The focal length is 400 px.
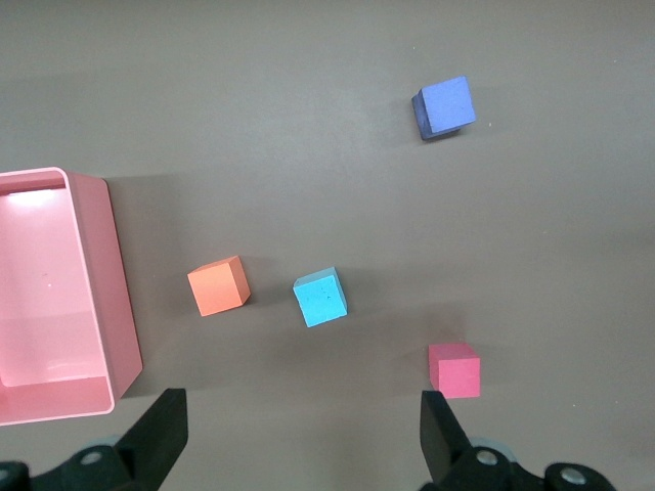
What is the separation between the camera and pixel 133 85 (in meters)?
0.551

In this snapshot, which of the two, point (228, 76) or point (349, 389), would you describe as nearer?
point (228, 76)

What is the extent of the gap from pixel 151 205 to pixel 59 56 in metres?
0.235

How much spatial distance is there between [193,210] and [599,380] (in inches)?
26.62

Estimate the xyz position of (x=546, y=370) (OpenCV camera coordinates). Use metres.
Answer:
(0.337, 0.189, 0.615)

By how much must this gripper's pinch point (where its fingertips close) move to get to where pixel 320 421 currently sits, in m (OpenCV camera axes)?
(-0.005, 0.211, 0.464)

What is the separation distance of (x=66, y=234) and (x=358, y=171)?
0.439m

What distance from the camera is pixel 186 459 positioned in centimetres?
63.9

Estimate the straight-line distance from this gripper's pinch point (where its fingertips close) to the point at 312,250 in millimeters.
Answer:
427

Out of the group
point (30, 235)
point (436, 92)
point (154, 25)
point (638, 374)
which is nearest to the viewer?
point (436, 92)

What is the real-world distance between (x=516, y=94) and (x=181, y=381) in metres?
0.654

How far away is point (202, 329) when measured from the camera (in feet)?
1.985

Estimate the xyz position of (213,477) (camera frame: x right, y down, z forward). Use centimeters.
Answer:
(-19.2, 37.2, 64.3)

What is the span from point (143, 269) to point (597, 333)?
0.698m

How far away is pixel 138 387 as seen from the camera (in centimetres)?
62.0

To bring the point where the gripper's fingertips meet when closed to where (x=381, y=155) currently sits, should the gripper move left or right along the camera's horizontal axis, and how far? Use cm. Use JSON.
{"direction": "right", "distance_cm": 8.2}

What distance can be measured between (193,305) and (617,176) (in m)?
0.653

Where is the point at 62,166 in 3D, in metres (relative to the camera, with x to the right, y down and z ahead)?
(-0.387, -0.121, 0.567)

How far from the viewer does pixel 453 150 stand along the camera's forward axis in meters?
0.565

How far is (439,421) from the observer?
12.6 centimetres

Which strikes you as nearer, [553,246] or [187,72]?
[187,72]

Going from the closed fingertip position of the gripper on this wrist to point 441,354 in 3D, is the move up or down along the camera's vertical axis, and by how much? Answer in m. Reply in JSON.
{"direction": "down", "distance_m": 0.089}

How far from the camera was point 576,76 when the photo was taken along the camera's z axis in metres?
0.550

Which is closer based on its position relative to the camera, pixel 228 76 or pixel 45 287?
pixel 228 76

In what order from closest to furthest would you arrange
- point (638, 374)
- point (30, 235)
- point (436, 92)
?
point (436, 92), point (30, 235), point (638, 374)

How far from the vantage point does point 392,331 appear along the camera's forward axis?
60.6 cm

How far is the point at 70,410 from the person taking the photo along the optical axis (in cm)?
52.6
